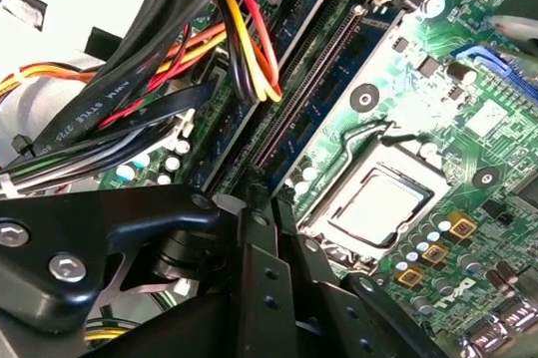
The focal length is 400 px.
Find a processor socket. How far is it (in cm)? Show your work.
Pixel: (387, 189)
Edges: (341, 247), (416, 156)
Size in pixels = √((416 − 341)² + (247 − 156)²) = 118 px
Real size ≈ 5.5 cm
Depth = focal length × real size / size in pixels = 400 × 5.5 / 118 = 18.6 cm
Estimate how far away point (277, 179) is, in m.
0.16
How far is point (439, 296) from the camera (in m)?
0.23
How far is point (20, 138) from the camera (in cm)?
11.4
